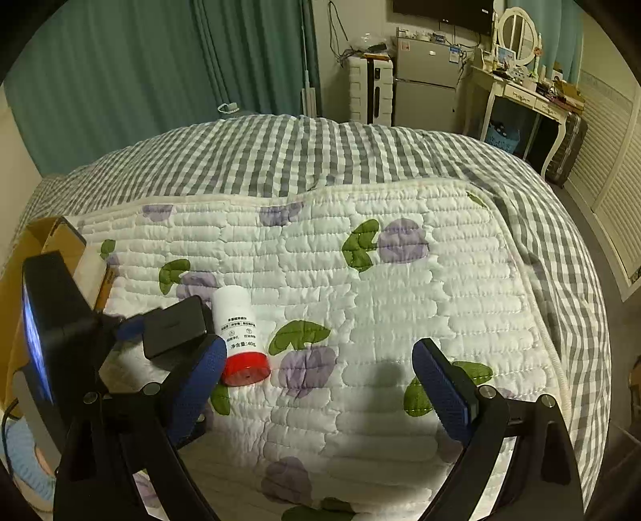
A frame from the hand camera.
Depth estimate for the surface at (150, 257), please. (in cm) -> The depth is 22.0 cm.
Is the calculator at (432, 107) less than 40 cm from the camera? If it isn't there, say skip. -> skip
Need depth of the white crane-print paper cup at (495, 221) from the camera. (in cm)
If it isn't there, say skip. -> skip
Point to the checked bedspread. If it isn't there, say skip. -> (320, 152)
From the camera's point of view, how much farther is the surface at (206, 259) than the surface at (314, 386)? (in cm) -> That's about 6.8 cm.
